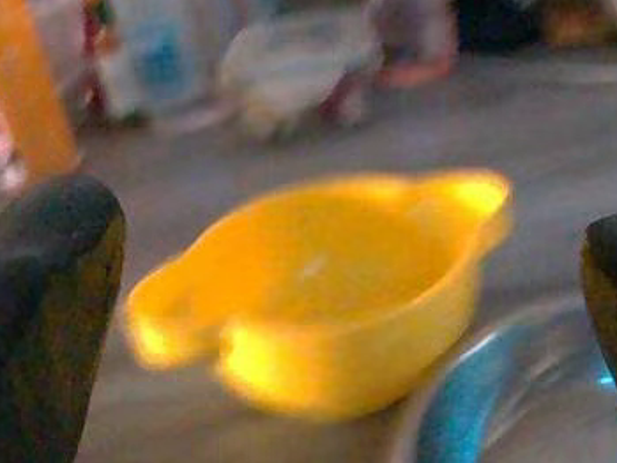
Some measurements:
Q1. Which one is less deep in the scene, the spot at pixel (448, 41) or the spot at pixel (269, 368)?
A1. spot at pixel (269, 368)

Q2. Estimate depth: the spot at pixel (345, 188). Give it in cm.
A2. 29.1

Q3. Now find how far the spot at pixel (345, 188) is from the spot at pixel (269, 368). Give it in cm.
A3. 9.5

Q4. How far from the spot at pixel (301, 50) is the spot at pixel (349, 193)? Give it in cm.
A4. 23.4

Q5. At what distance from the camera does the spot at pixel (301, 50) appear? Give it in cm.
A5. 49.5

